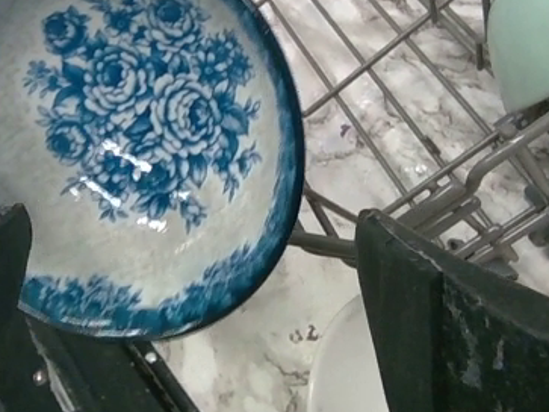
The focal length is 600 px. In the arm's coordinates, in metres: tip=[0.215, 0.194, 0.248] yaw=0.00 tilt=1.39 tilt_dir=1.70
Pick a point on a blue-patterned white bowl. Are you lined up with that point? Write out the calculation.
Blue-patterned white bowl: pixel (97, 81)
Going straight down, the gripper lands at: (242, 248)
Gap right in the picture ≈ -0.038 m
Gap up in the picture ≈ 0.056 m
Picture right, in the arm's axes = (cos(yaw), sin(yaw)) = (cos(0.00), sin(0.00)) = (1.000, 0.000)
Picture up, in the arm's axes = (-sin(yaw), cos(yaw)) = (0.000, 1.000)
Move = gap right × picture right + gap up × picture up = -0.038 × (1.000, 0.000) + 0.056 × (0.000, 1.000) = (-0.038, 0.056) m
New position = tip + move = (0.215, 0.194) + (-0.038, 0.056) = (0.177, 0.250) m
Length of the move = √((-0.038)² + 0.056²) = 0.068 m
Lined up (within 0.02 m)? 0.068 ≥ 0.02, so no
